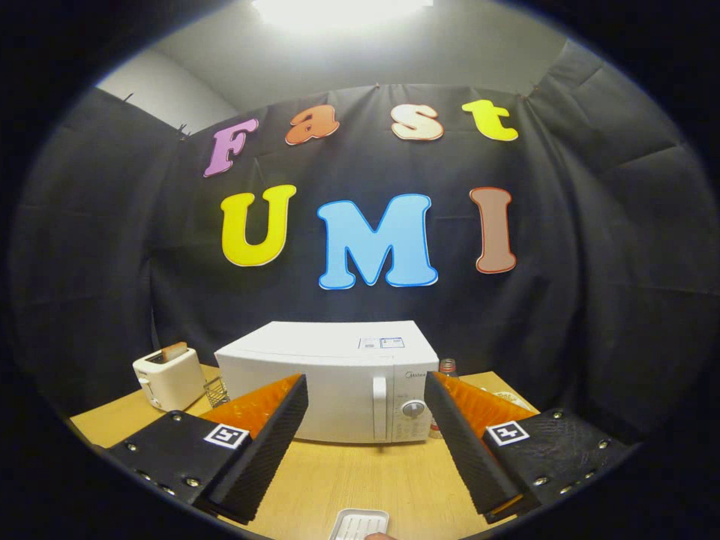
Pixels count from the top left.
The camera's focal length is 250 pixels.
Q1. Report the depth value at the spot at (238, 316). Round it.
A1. Estimated at 0.79m.

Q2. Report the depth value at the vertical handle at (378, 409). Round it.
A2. Estimated at 0.33m.

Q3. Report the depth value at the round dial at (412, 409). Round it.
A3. Estimated at 0.34m.

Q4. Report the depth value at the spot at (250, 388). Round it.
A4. Estimated at 0.36m.

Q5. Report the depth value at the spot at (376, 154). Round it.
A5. Estimated at 0.76m.

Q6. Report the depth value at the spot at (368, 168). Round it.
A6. Estimated at 0.76m.

